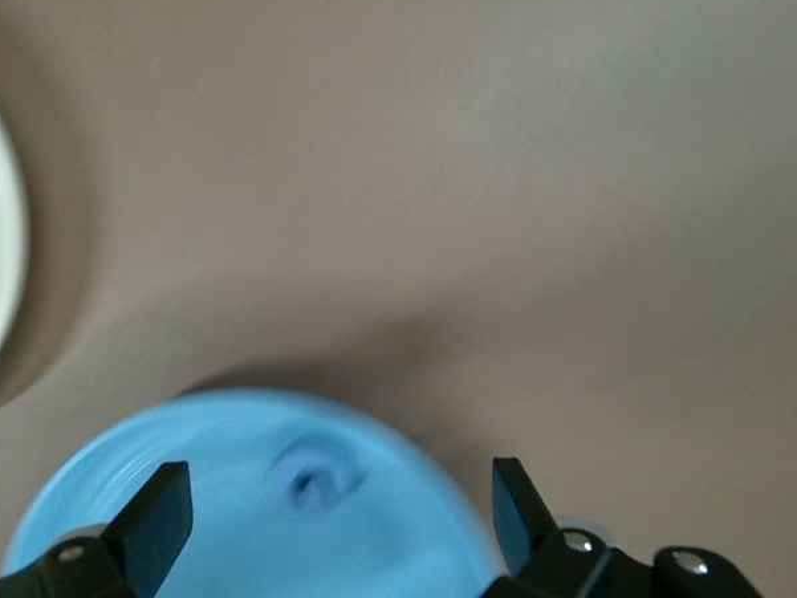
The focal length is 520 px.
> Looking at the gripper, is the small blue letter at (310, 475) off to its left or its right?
left
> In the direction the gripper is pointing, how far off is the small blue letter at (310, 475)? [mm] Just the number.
44
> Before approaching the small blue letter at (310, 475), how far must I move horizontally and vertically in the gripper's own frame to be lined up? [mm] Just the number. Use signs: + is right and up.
-15, -25
